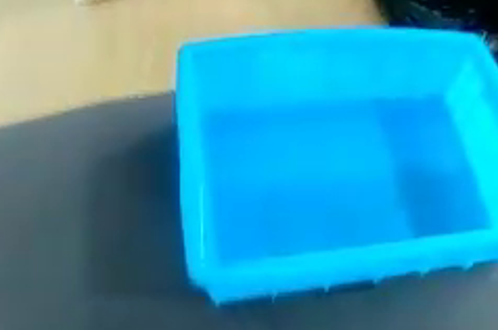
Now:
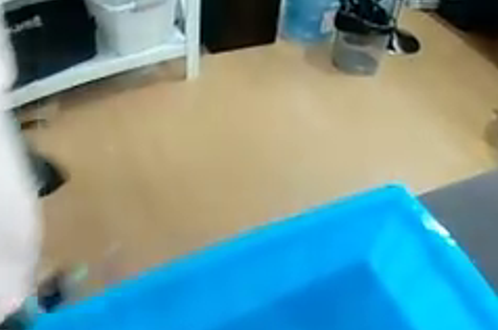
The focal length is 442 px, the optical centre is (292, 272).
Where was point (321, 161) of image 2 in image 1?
hidden
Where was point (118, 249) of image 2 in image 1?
hidden
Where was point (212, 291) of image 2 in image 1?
[320, 67]
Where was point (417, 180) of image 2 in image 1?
out of view
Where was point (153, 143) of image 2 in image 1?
[303, 15]
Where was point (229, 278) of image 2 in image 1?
[335, 61]
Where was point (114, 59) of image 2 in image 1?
out of view
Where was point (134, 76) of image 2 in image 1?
out of view
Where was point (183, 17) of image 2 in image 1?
out of view
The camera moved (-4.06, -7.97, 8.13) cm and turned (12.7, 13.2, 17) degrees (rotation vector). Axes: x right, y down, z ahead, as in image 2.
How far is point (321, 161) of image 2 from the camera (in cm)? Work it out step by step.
In image 1: hidden, so can't triangulate
Depth ≈ 137.5 cm
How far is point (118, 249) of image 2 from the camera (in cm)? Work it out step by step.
In image 1: hidden, so can't triangulate
Depth ≈ 109.9 cm
